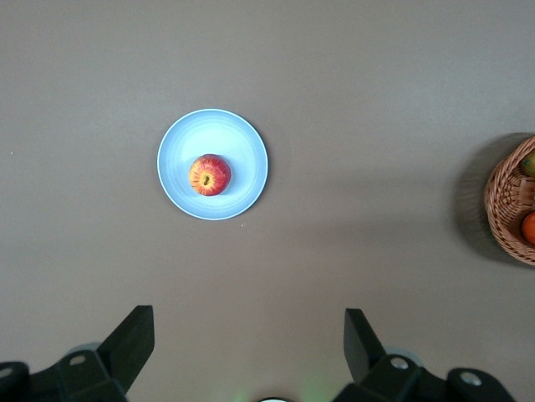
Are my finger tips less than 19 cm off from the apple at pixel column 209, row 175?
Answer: No.
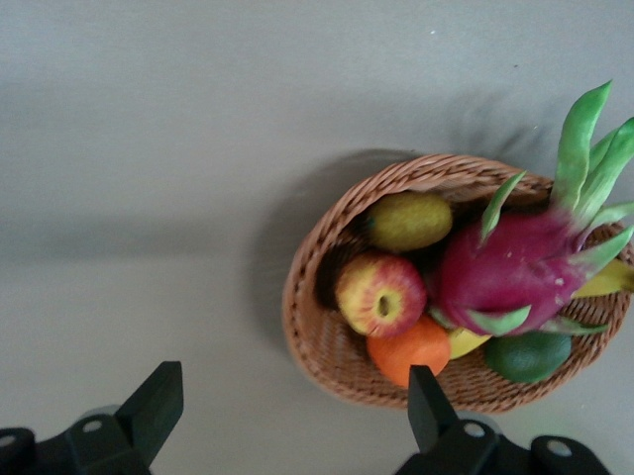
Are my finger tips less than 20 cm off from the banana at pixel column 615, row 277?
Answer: No.
